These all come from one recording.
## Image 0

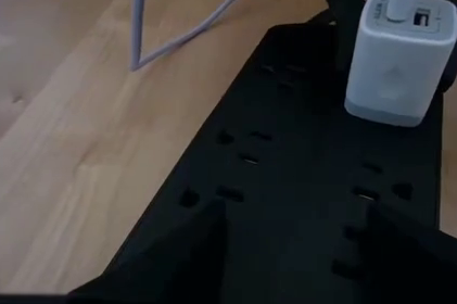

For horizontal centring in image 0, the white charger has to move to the left.
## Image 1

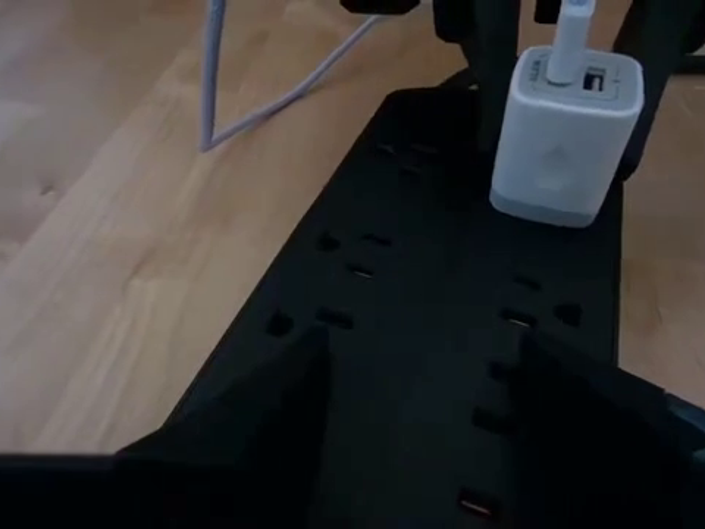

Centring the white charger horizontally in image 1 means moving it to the left.
